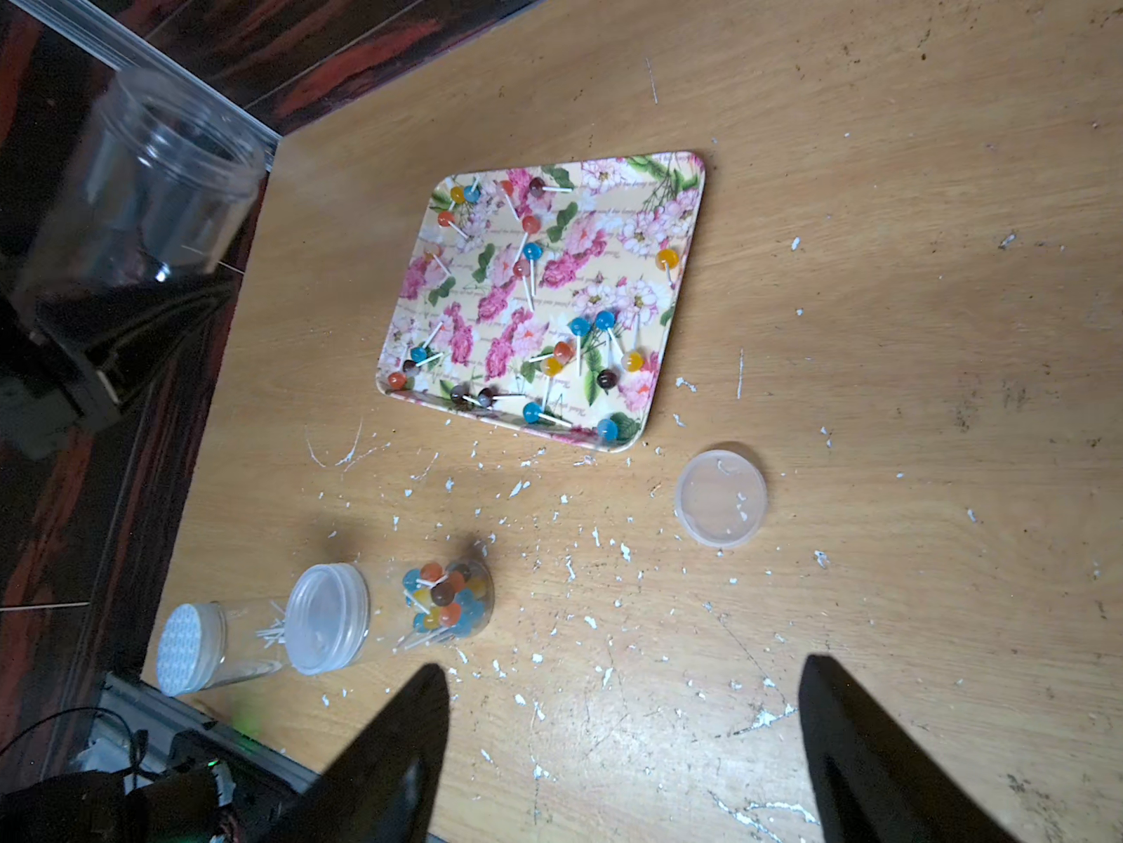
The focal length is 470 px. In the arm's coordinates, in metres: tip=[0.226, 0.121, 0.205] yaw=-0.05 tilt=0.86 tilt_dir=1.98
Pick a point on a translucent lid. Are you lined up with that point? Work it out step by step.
Translucent lid: pixel (193, 634)
Spot straight below the gripper: (780, 611)
Offset right in the picture ≈ -0.363 m
Offset up in the picture ≈ -0.022 m
Picture right, in the arm's axes = (cos(yaw), sin(yaw)) = (cos(-0.05), sin(-0.05)) = (0.999, -0.050)
Picture up, in the arm's axes = (-sin(yaw), cos(yaw)) = (0.050, 0.999)
Move = offset right · picture right + offset up · picture up = -0.363 · (0.999, -0.050) + (-0.022) · (0.050, 0.999) = (-0.364, -0.004) m
Target = tip + move = (0.226, 0.121) + (-0.364, -0.004) = (-0.138, 0.117) m
Distance to move = √((-0.364)² + (-0.004)²) = 0.364 m
Lined up (within 0.02 m)? 0.364 ≥ 0.02, so no
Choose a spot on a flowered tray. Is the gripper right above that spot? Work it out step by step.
Flowered tray: pixel (609, 212)
Spot straight below the gripper: (780, 611)
Offset right in the picture ≈ -0.107 m
Offset up in the picture ≈ 0.277 m
Picture right, in the arm's axes = (cos(yaw), sin(yaw)) = (cos(-0.05), sin(-0.05)) = (0.999, -0.050)
Picture up, in the arm's axes = (-sin(yaw), cos(yaw)) = (0.050, 0.999)
Move = offset right · picture right + offset up · picture up = -0.107 · (0.999, -0.050) + 0.277 · (0.050, 0.999) = (-0.093, 0.282) m
Target = tip + move = (0.226, 0.121) + (-0.093, 0.282) = (0.133, 0.403) m
Distance to move = √((-0.093)² + 0.282²) = 0.297 m
Lined up (within 0.02 m)? 0.297 ≥ 0.02, so no
